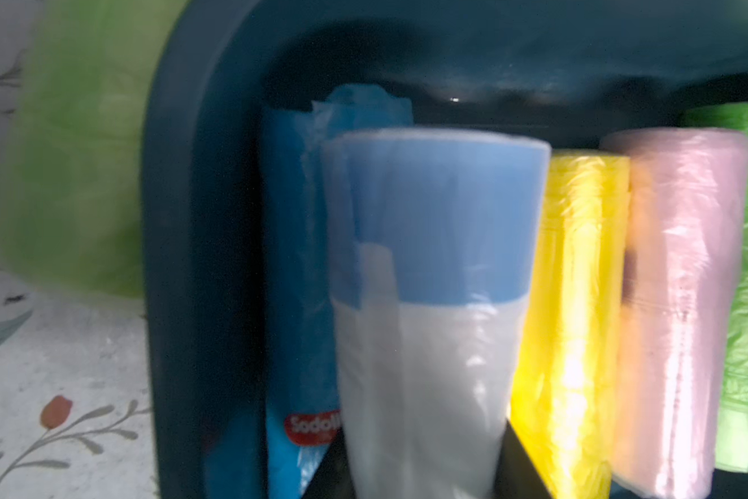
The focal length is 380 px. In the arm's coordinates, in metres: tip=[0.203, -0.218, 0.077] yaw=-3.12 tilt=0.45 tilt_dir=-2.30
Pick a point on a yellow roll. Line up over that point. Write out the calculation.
Yellow roll: at (564, 384)
Spot straight below the gripper: (422, 427)
Error right in the image ~ 0.055 m
Error up in the image ~ -0.009 m (as if seen from straight overhead; perspective puts the point's pixel above the landing spot)
Image right, in the arm's axes = (cos(yaw), sin(yaw)) = (cos(-3.12), sin(-3.12)) = (-1.000, -0.022)
Image up, in the arm's axes = (-sin(yaw), cos(yaw)) = (0.022, -1.000)
Move = error right * image right + error up * image up = 0.055 * (-1.000, -0.022) + (-0.009) * (0.022, -1.000) = (-0.055, 0.008) m
Goal = tip + move = (0.203, -0.218) + (-0.055, 0.008) = (0.148, -0.210) m
Distance to move = sqrt((-0.055)**2 + 0.008**2) = 0.056 m
Lined up before moving (within 0.02 m)? 0.056 >= 0.02, so no
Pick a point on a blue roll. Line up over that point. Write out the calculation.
Blue roll: at (300, 342)
Spot straight below the gripper: (422, 427)
Error right in the image ~ -0.029 m
Error up in the image ~ 0.018 m
Image right, in the arm's axes = (cos(yaw), sin(yaw)) = (cos(-3.12), sin(-3.12)) = (-1.000, -0.022)
Image up, in the arm's axes = (-sin(yaw), cos(yaw)) = (0.022, -1.000)
Move = error right * image right + error up * image up = -0.029 * (-1.000, -0.022) + 0.018 * (0.022, -1.000) = (0.029, -0.017) m
Goal = tip + move = (0.203, -0.218) + (0.029, -0.017) = (0.232, -0.235) m
Distance to move = sqrt(0.029**2 + (-0.017)**2) = 0.034 m
Lined up before moving (within 0.02 m)? 0.034 >= 0.02, so no
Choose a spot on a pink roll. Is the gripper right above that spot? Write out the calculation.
Pink roll: at (688, 164)
Spot straight below the gripper: (422, 427)
Error right in the image ~ 0.096 m
Error up in the image ~ 0.059 m
Image right, in the arm's axes = (cos(yaw), sin(yaw)) = (cos(-3.12), sin(-3.12)) = (-1.000, -0.022)
Image up, in the arm's axes = (-sin(yaw), cos(yaw)) = (0.022, -1.000)
Move = error right * image right + error up * image up = 0.096 * (-1.000, -0.022) + 0.059 * (0.022, -1.000) = (-0.095, -0.061) m
Goal = tip + move = (0.203, -0.218) + (-0.095, -0.061) = (0.108, -0.279) m
Distance to move = sqrt((-0.095)**2 + (-0.061)**2) = 0.113 m
Lined up (within 0.02 m)? 0.113 >= 0.02, so no
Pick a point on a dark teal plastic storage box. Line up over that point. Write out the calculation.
Dark teal plastic storage box: at (552, 18)
Spot straight below the gripper: (422, 427)
Error right in the image ~ 0.042 m
Error up in the image ~ 0.098 m
Image right, in the arm's axes = (cos(yaw), sin(yaw)) = (cos(-3.12), sin(-3.12)) = (-1.000, -0.022)
Image up, in the arm's axes = (-sin(yaw), cos(yaw)) = (0.022, -1.000)
Move = error right * image right + error up * image up = 0.042 * (-1.000, -0.022) + 0.098 * (0.022, -1.000) = (-0.040, -0.099) m
Goal = tip + move = (0.203, -0.218) + (-0.040, -0.099) = (0.163, -0.317) m
Distance to move = sqrt((-0.040)**2 + (-0.099)**2) = 0.107 m
Lined up before moving (within 0.02 m)? 0.107 >= 0.02, so no
